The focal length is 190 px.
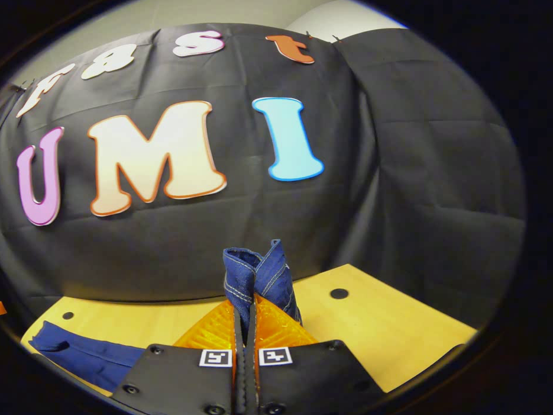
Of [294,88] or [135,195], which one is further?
[294,88]

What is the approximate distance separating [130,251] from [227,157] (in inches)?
17.41

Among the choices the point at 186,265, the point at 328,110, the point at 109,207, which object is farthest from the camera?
the point at 328,110

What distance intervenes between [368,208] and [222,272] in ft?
2.138

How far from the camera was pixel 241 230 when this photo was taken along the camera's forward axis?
0.555 meters

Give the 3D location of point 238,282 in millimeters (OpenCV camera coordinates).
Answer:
(-25, 59, 120)

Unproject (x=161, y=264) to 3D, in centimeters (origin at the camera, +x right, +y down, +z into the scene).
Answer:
(-34.7, 20.2, 47.9)

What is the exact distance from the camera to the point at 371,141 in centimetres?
70.3

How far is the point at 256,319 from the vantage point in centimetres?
9.7

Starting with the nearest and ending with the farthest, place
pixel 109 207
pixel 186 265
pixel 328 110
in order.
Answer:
pixel 109 207
pixel 186 265
pixel 328 110

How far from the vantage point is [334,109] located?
2.125 ft

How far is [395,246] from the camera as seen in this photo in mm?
668

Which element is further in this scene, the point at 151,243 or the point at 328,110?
the point at 328,110

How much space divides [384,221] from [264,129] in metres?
0.632

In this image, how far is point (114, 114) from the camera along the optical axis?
349 millimetres

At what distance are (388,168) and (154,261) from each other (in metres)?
0.948

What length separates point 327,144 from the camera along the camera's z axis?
0.631 meters

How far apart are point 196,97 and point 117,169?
0.344 metres

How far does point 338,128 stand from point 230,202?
518 millimetres

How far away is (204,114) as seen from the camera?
0.465 m

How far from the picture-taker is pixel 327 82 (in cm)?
64.4

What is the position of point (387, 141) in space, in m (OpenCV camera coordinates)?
(0.476, -0.310, 0.651)

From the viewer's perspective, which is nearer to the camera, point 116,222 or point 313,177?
point 116,222
